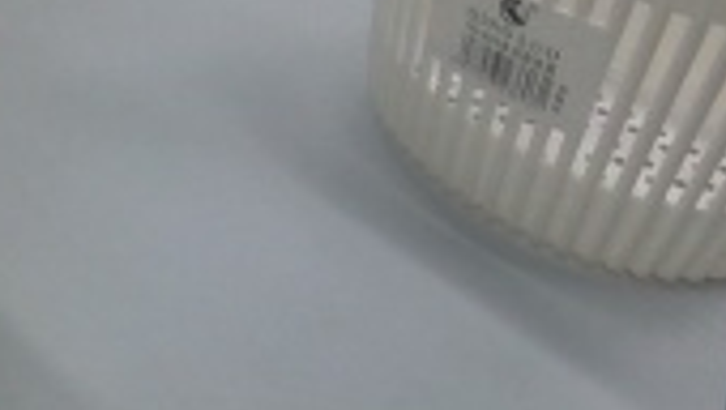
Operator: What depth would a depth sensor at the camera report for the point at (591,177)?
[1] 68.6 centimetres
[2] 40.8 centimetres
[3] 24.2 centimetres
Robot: 3
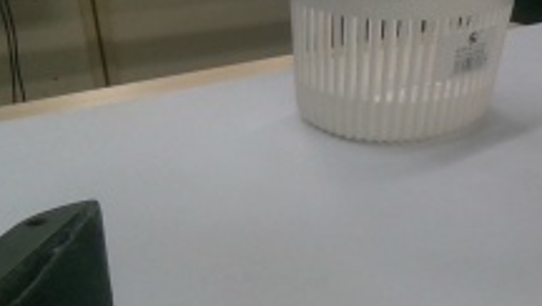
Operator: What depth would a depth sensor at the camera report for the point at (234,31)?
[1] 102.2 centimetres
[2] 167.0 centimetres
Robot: 2
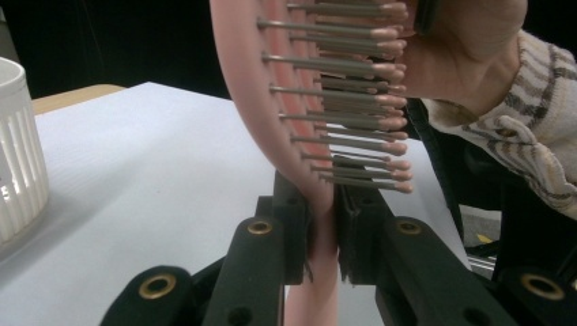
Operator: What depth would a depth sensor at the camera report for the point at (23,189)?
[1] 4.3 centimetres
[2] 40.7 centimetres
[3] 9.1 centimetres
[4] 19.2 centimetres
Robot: 4
